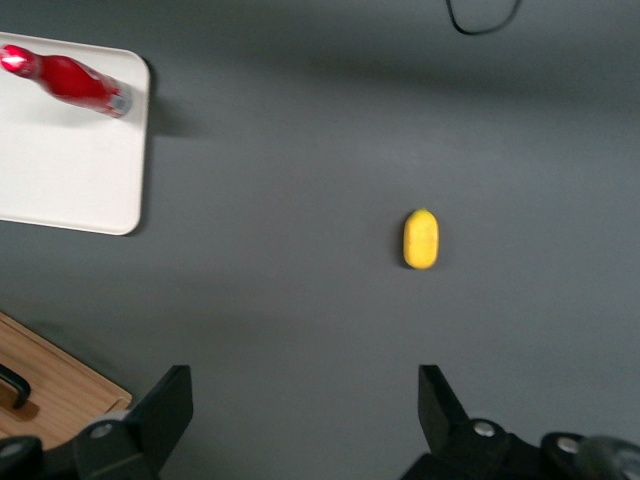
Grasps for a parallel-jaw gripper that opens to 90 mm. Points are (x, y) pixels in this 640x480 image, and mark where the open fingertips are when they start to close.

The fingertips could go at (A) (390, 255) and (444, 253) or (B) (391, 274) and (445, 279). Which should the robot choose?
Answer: A

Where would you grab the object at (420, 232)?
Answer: [[395, 238], [439, 239]]

